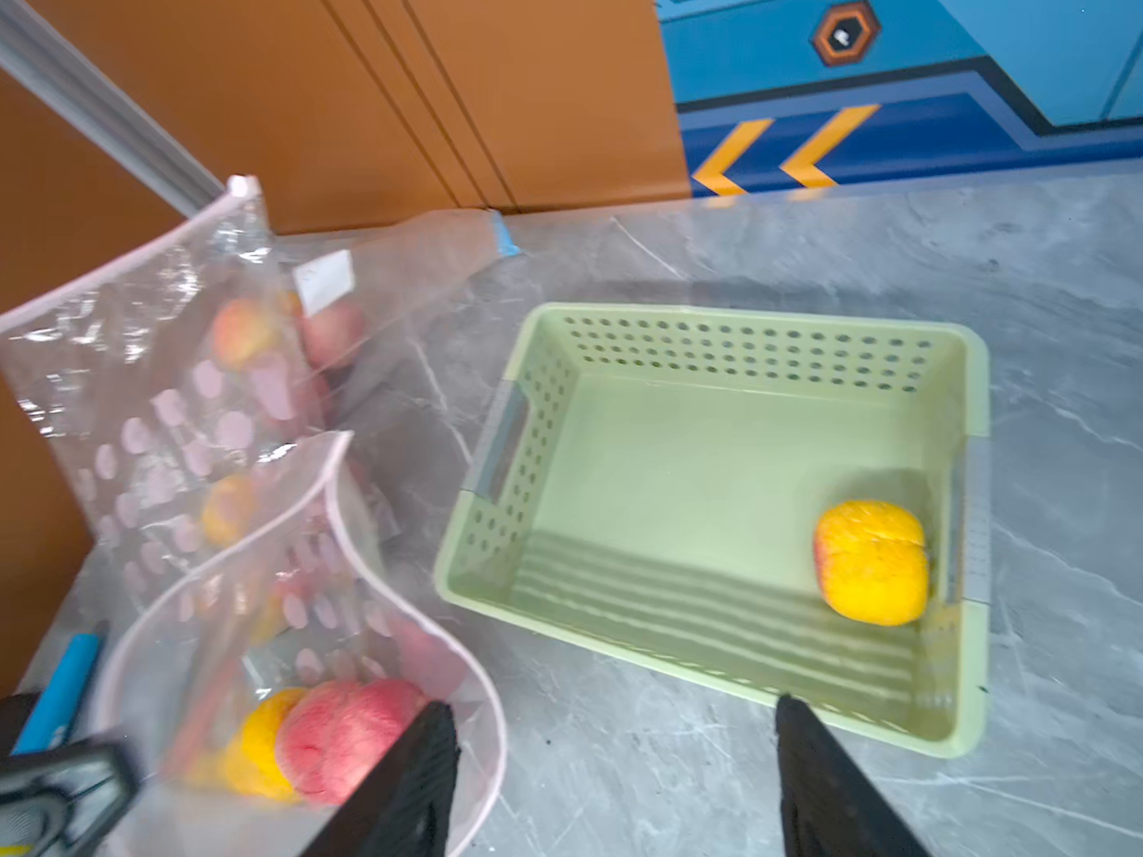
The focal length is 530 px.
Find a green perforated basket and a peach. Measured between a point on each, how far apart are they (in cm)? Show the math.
Green perforated basket: at (970, 392), depth ≈ 28.6 cm
Peach: at (871, 564), depth ≈ 29.4 cm
Offset in the image plane ≈ 10.1 cm
Depth offset = 29.4 - 28.6 = 0.8 cm
Distance = sqrt(offset in the image plane^2 + depth offset^2) = sqrt(10.1^2 + 0.8^2) = 10.1 cm
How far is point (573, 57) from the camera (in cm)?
44.8
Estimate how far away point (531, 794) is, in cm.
34.4
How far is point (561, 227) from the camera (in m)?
0.55
